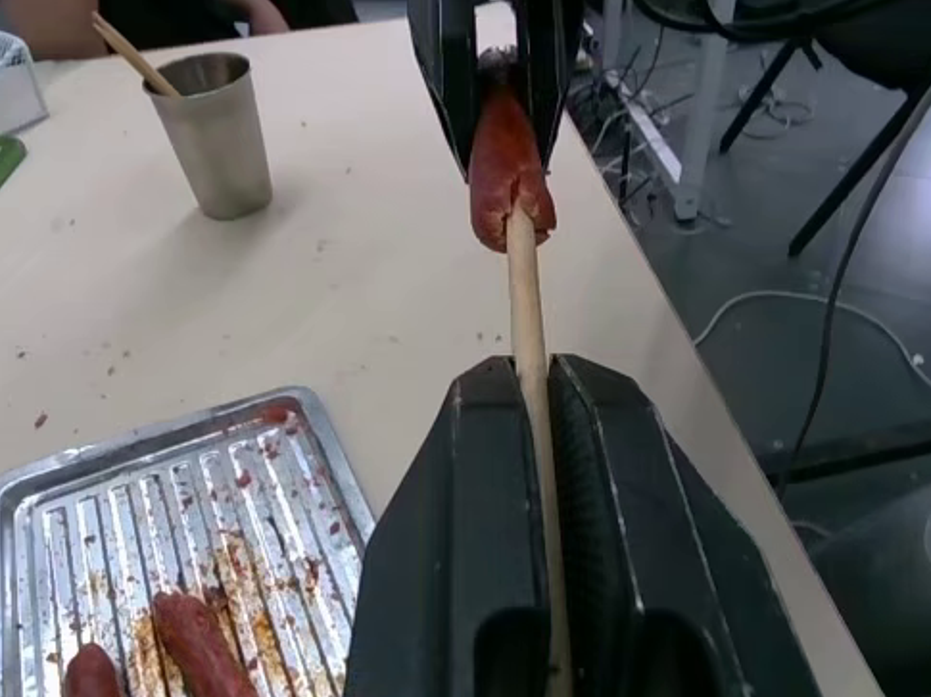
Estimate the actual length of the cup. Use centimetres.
10.2 centimetres
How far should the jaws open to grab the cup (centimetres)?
5.2 centimetres
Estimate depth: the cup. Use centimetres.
44.7 centimetres
